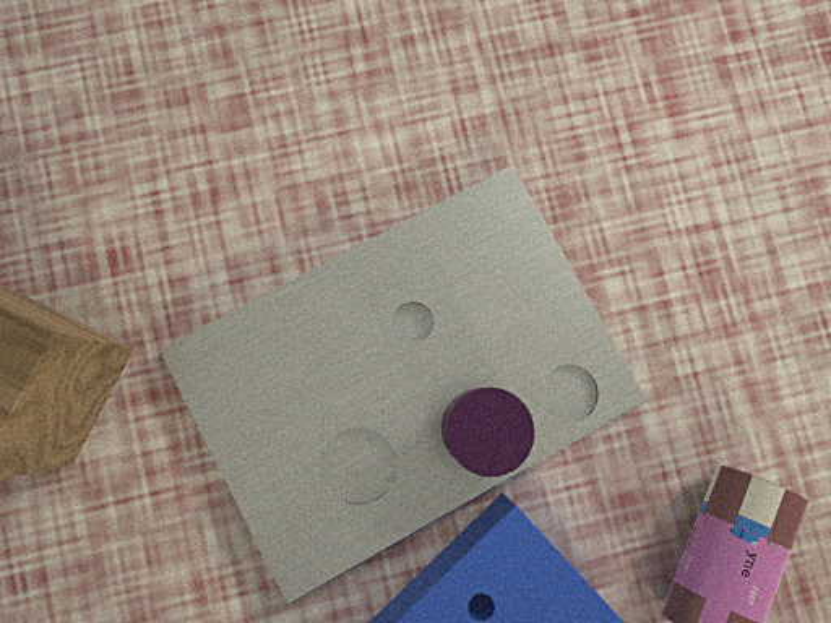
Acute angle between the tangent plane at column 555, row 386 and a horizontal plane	0 deg
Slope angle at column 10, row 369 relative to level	0 deg
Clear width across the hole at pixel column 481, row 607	9 mm
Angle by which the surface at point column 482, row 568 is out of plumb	90 deg
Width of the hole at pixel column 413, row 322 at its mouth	17 mm
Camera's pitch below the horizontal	83 deg
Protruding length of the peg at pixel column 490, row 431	26 mm
